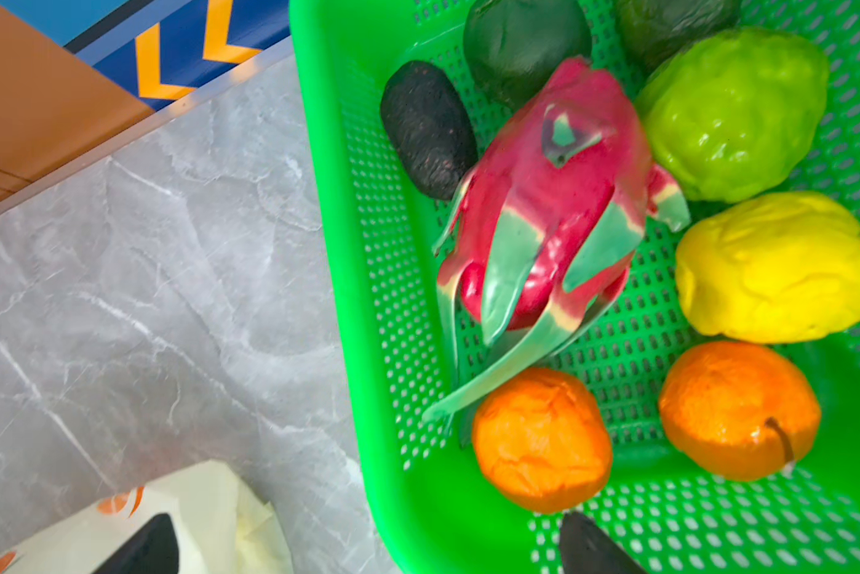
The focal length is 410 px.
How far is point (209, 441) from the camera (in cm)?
35.2
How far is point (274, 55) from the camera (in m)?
0.391
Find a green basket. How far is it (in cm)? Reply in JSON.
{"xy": [835, 552], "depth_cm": 15.4}
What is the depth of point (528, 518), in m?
0.223
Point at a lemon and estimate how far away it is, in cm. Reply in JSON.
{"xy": [777, 265], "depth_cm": 17.7}
